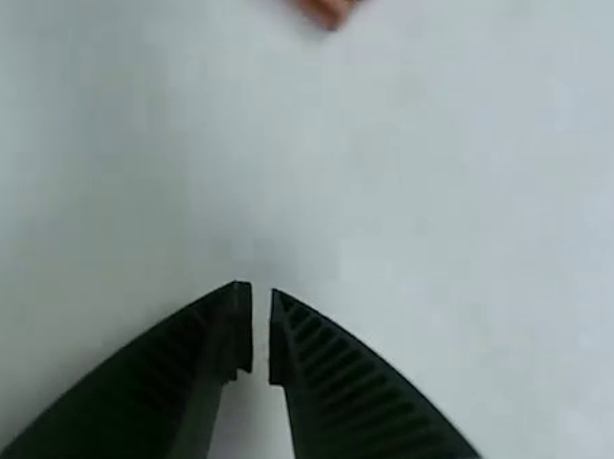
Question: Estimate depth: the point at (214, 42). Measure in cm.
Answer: 16.4 cm

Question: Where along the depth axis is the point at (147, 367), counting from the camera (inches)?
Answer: 4.1 in

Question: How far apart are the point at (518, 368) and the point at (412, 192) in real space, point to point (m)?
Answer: 0.054 m

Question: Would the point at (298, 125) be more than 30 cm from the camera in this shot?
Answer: No

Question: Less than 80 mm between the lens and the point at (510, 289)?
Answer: No

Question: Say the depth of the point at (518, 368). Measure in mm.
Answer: 164 mm

